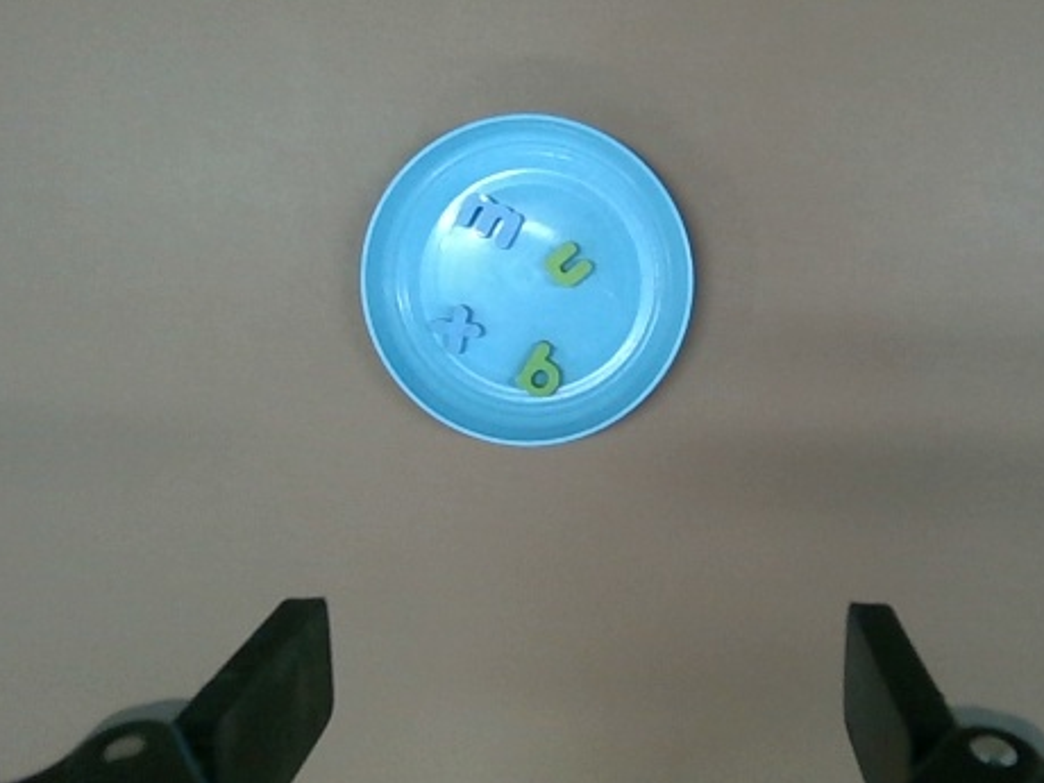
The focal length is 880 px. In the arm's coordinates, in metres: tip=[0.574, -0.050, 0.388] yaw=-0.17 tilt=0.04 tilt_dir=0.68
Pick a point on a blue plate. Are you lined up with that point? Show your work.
Blue plate: at (616, 346)
Spot straight below the gripper: (610, 386)
Offset right in the picture ≈ 0.004 m
Offset up in the picture ≈ 0.024 m
Picture right, in the arm's axes = (cos(yaw), sin(yaw)) = (cos(-0.17), sin(-0.17)) = (0.986, -0.169)
Picture up, in the arm's axes = (-sin(yaw), cos(yaw)) = (0.169, 0.986)
Move = offset right × picture right + offset up × picture up = 0.004 × (0.986, -0.169) + 0.024 × (0.169, 0.986) = (0.008, 0.023) m
New position = tip + move = (0.574, -0.050) + (0.008, 0.023) = (0.582, -0.027) m
Distance to move = √(0.008² + 0.023²) = 0.024 m
Lined up (within 0.02 m)? 0.024 ≥ 0.02, so no
